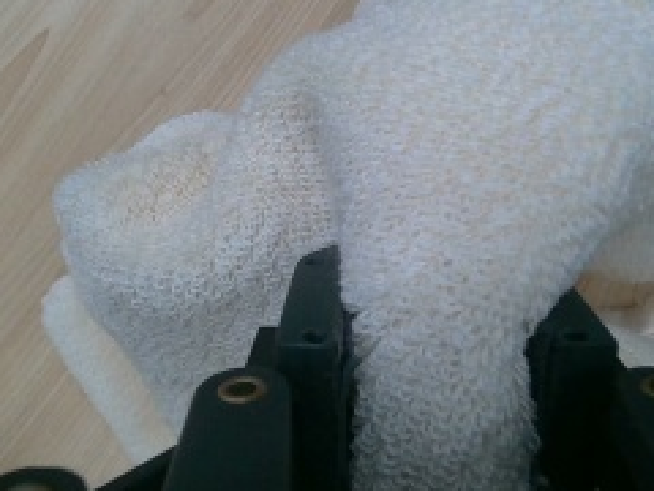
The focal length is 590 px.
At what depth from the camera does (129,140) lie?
24.1cm

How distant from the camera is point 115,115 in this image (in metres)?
0.245

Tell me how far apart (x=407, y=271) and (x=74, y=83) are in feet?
0.717

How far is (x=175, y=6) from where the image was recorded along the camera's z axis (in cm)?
25.6

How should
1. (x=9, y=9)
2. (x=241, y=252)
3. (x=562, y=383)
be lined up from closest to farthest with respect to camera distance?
(x=562, y=383) < (x=241, y=252) < (x=9, y=9)

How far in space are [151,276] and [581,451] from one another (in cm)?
7.2

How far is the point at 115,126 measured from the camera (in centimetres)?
24.4

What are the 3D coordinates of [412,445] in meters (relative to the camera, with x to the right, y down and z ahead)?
(0.011, 0.026, 0.075)

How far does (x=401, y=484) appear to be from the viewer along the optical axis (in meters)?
0.075

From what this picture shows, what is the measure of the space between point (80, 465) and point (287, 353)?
17.0 centimetres

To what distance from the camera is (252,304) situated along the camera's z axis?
0.104 metres

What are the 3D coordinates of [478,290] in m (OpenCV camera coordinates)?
(0.020, 0.006, 0.077)

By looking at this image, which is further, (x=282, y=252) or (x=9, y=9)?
(x=9, y=9)

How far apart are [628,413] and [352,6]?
0.219m

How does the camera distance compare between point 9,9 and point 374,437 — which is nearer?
point 374,437

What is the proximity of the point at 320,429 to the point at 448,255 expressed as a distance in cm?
2.8

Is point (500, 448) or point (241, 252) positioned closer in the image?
point (500, 448)

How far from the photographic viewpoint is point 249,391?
0.237ft

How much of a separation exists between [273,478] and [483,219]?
4.3 centimetres

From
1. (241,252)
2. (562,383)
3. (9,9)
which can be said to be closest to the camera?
(562,383)

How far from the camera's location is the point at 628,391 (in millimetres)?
68

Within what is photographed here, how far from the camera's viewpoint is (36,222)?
23.6 centimetres

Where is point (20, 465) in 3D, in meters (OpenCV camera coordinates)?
(-0.108, 0.078, 0.212)
